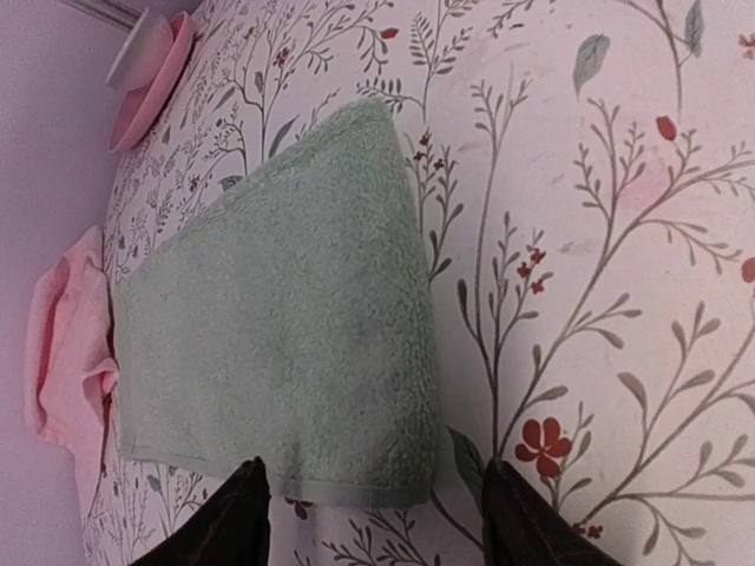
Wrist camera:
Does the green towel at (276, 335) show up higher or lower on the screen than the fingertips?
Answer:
Higher.
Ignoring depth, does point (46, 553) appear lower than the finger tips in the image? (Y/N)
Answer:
Y.
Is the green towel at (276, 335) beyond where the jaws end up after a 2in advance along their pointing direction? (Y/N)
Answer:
Y.
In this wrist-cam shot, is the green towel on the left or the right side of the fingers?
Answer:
Left.
